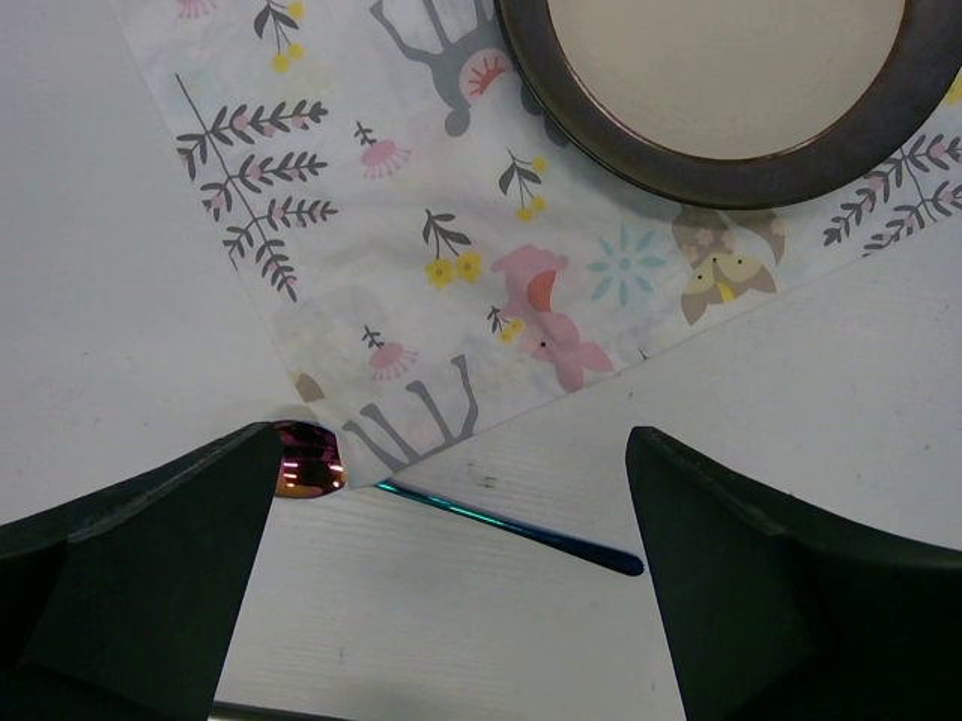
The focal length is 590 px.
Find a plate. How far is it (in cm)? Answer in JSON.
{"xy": [732, 104], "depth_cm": 28.7}
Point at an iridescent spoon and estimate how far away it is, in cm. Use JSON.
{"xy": [311, 472], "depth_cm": 27.7}
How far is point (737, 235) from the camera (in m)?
0.293
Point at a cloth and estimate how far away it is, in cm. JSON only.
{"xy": [448, 271], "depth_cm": 28.9}
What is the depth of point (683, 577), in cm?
11.1
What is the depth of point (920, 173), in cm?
29.5
